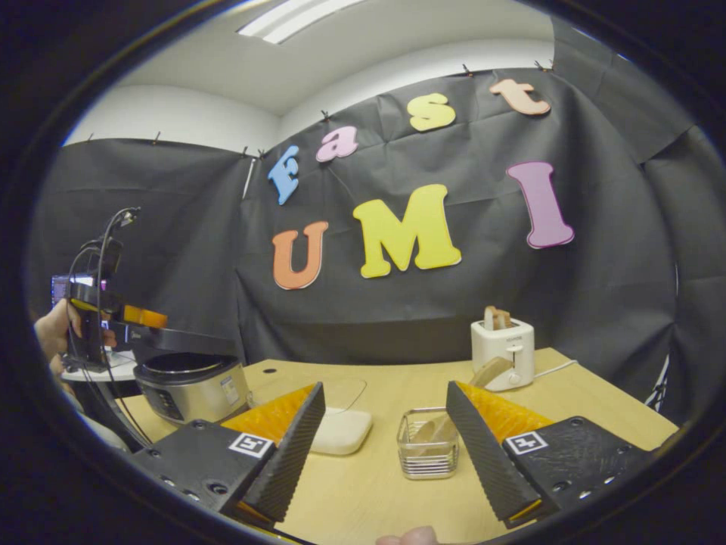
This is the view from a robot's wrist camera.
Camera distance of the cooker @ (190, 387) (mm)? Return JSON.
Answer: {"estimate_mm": 310}
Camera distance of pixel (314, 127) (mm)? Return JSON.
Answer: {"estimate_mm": 1184}
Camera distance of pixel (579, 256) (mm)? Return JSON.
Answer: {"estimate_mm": 507}
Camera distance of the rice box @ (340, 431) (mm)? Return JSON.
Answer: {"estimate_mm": 329}
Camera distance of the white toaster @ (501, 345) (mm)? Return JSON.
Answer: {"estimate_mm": 434}
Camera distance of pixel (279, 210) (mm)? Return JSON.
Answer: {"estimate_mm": 1169}
